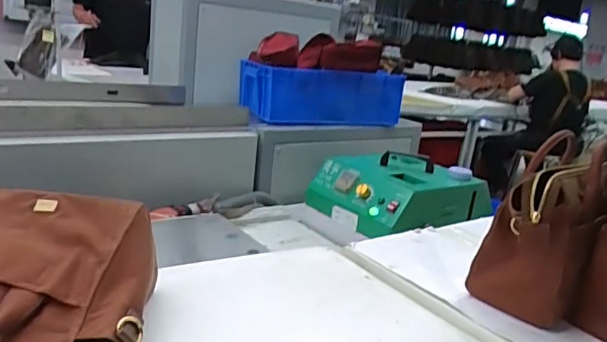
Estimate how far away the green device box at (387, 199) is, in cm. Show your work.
Opposite edges: (304, 202), (488, 185)
Actual size ≈ 46.1 cm
Apparent size = √((488 - 304)² + (202 - 185)²) = 185 px
Focal length ≈ 530 px
Distance from the camera = focal length × actual size / apparent size = 530 × 46.1 / 185 = 132.1 cm
